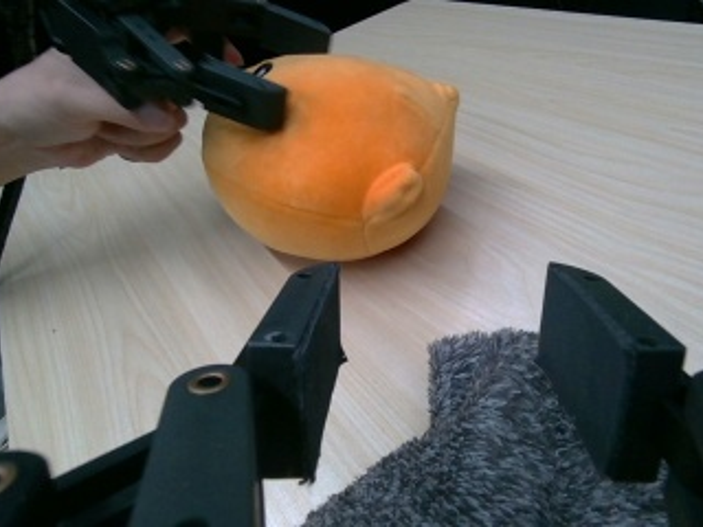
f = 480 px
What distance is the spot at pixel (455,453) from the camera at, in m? Close to 0.142 m.
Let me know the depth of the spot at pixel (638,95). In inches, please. Looks like 13.4 in.
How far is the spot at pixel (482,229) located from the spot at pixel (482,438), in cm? Looks like 16.0 cm.
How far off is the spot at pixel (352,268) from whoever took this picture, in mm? Close to 285 mm.
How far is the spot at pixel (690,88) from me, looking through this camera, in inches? Estimated at 13.0 in.
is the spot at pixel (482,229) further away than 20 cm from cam yes
